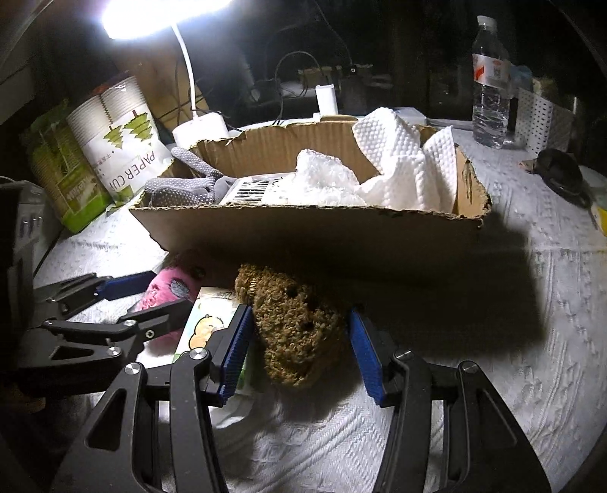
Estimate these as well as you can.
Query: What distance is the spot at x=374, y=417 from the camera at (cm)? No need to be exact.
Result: about 10 centimeters
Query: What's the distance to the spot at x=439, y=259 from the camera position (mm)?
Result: about 116 millimeters
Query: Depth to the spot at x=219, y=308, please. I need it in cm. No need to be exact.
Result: about 13 centimeters
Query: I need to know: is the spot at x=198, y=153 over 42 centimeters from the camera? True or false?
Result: false
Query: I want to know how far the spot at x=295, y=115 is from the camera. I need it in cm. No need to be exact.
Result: about 40 centimeters
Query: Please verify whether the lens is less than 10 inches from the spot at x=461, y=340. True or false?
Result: true
